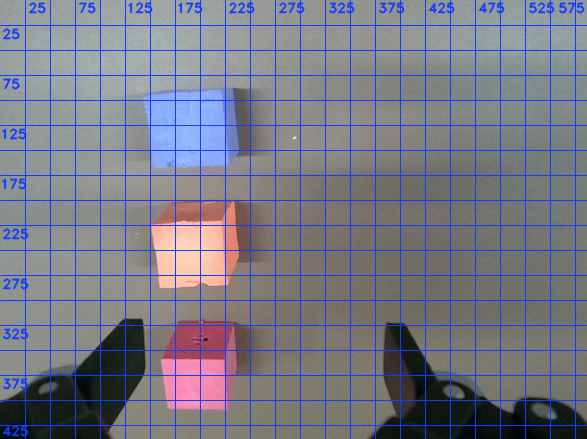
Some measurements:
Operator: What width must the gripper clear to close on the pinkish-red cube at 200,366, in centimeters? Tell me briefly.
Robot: Close to 7.5 cm.
